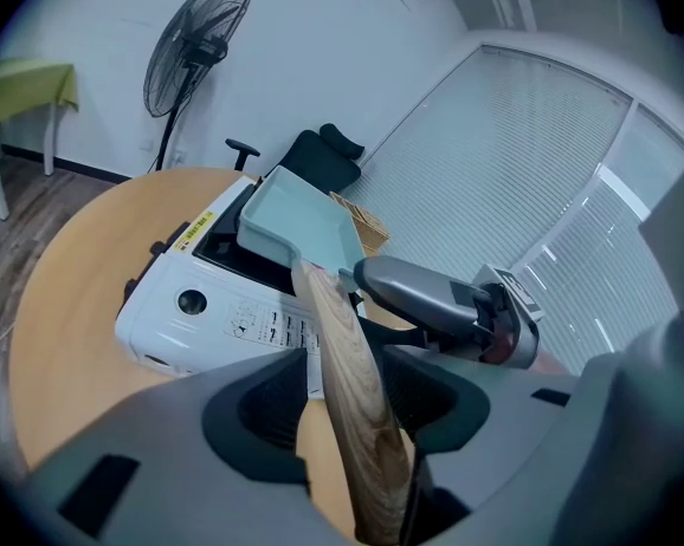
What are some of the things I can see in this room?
Fan, chair, tables, stove, pan, basket, window blinds
I'd like the distance from the camera to the stove at pixel [206, 314]. (in centimeters)
~12.0 cm
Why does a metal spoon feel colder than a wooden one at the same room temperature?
Metal conducts heat away from your hand faster than wood does.
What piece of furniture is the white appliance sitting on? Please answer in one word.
Table
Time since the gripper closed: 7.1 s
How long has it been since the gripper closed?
It has been 7.1 seconds since the gripper closed.
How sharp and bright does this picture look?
Slightly soft, cool indoor light
